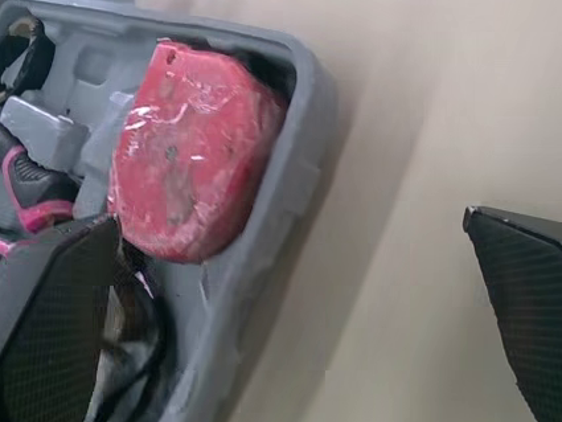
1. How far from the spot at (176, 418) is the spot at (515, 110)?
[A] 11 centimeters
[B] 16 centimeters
[A]
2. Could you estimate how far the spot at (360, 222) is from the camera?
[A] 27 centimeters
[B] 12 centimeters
[B]
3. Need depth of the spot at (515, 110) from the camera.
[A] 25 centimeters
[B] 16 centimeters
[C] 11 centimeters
[C]
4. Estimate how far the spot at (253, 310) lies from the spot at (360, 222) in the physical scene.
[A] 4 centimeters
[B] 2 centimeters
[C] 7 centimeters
[A]
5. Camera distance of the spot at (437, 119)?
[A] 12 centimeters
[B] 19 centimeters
[A]
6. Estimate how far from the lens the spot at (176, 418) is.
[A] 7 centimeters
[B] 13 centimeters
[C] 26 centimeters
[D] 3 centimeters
[B]
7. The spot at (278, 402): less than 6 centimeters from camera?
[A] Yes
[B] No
[B]
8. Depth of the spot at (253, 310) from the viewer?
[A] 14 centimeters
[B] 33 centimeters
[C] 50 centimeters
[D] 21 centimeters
[A]
